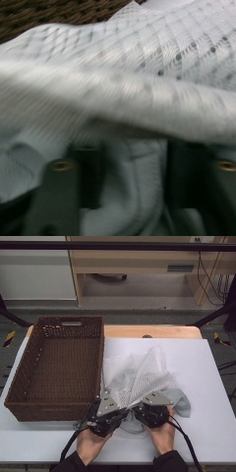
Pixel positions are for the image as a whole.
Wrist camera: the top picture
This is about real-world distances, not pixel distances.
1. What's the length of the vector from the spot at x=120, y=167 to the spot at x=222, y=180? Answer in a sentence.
I'd say 38 mm.
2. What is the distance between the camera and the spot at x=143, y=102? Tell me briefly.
Maybe 76 mm.
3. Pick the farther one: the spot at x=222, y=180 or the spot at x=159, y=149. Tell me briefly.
the spot at x=159, y=149
